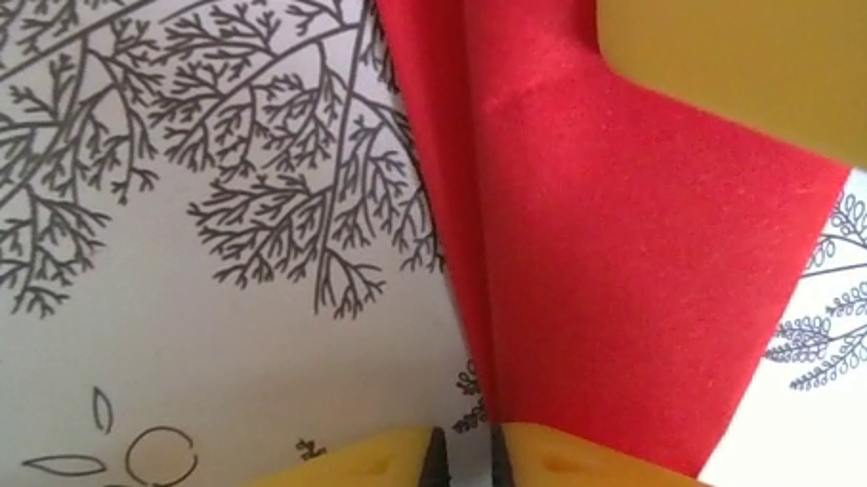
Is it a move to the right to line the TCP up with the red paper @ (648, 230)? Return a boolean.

true

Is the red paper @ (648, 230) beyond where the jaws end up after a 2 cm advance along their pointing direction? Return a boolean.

false

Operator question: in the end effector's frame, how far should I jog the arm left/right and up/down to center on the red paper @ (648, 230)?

right by 2.1 cm; up by 2.8 cm

